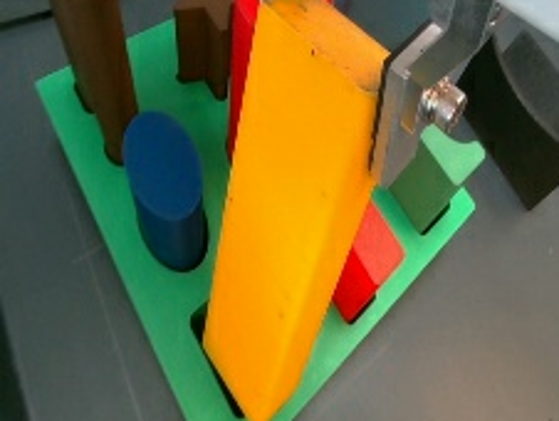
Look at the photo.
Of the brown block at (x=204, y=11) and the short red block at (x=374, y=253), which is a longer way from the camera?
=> The brown block sits farther back.
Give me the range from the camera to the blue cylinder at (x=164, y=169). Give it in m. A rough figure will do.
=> Close to 0.20 m.
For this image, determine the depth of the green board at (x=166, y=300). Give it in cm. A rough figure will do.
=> Approximately 23 cm.
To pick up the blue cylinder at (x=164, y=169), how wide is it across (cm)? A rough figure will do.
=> About 3 cm across.
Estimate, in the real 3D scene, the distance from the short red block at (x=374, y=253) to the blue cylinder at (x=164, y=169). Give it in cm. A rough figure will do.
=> About 12 cm apart.
